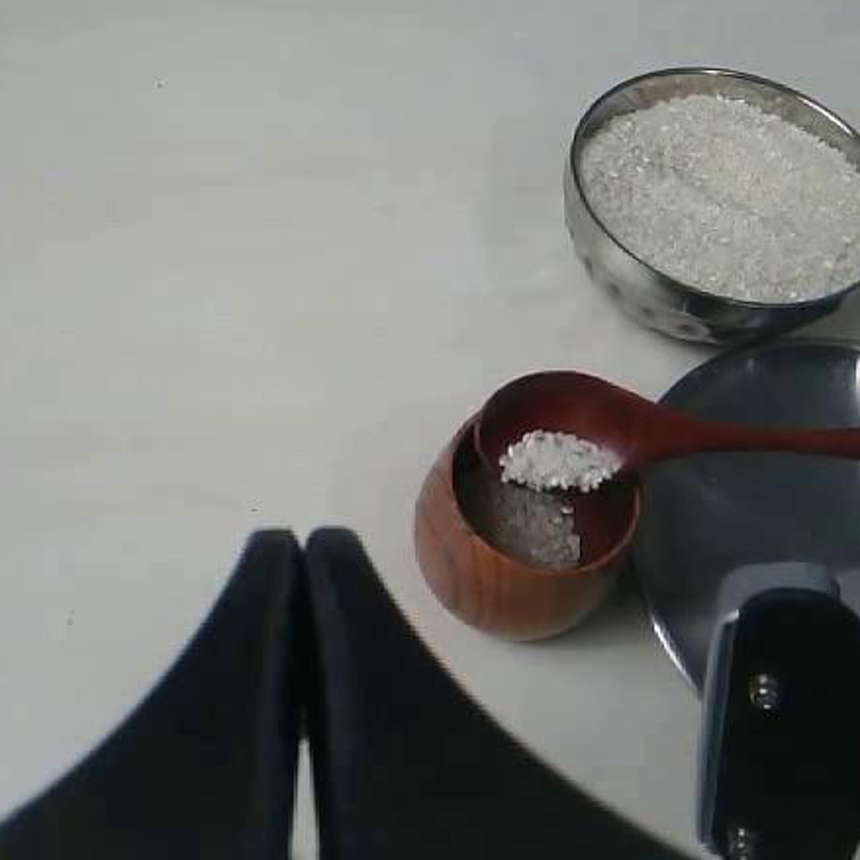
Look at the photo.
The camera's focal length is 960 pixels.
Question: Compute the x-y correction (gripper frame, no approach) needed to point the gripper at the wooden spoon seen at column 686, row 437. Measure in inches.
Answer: 5.1 to the right and 2.7 down

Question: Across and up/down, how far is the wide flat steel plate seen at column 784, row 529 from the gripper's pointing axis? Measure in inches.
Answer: 7.9 to the right and 5.4 down

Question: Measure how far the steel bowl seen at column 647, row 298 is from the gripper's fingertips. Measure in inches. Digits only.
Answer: 13.0

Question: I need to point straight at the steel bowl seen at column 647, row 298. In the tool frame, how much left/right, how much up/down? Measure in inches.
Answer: 5.9 to the right and 2.1 down

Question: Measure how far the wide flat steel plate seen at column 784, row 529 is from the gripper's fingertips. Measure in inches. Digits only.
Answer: 13.6

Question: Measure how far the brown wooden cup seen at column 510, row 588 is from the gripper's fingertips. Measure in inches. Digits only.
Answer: 8.7

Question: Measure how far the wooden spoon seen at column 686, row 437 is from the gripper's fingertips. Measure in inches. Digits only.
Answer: 9.5

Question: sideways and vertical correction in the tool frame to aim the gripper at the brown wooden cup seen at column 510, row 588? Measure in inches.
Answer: 2.8 to the right and 4.6 down

